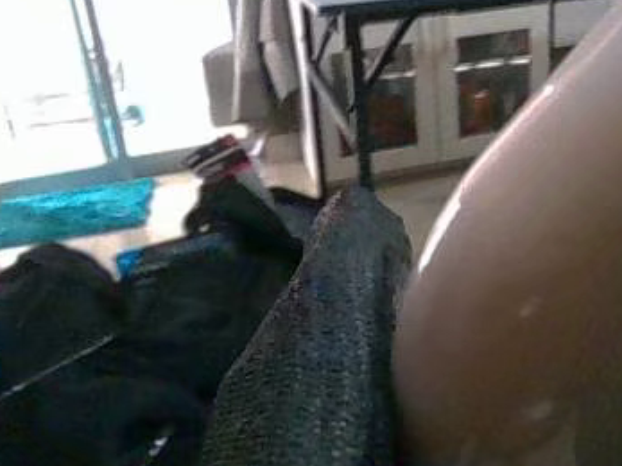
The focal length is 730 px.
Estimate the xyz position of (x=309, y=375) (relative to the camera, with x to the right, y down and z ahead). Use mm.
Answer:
(0, 11, 60)

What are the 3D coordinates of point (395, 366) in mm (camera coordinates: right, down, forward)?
(7, 12, 64)

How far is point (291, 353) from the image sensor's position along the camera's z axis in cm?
6.3

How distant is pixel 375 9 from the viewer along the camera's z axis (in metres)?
0.951

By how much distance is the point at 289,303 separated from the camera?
0.231 feet

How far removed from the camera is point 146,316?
1.028m

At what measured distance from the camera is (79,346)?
0.952m

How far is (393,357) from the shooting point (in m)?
0.065

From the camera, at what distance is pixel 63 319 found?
3.230 ft

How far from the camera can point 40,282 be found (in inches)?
40.77

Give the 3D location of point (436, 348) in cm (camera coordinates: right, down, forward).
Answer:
(1.0, 0.9, 6.0)

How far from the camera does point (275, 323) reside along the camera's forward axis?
69mm
